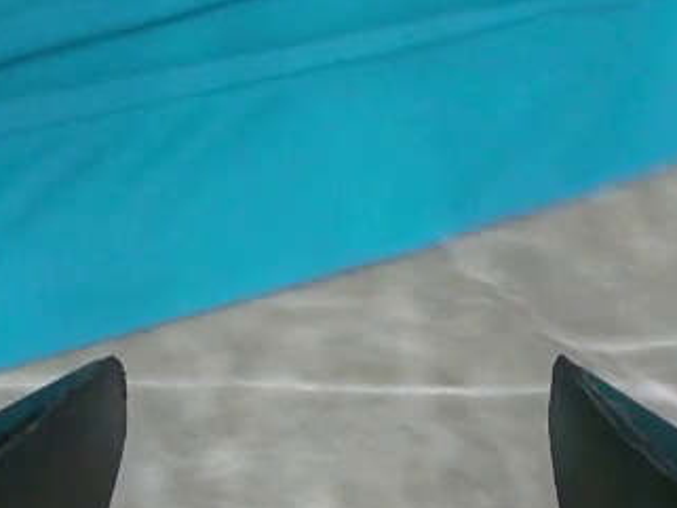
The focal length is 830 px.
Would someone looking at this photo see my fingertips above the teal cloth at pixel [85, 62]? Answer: no
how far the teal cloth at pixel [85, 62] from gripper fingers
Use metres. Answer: 0.251 m
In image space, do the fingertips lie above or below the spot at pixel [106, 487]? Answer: above
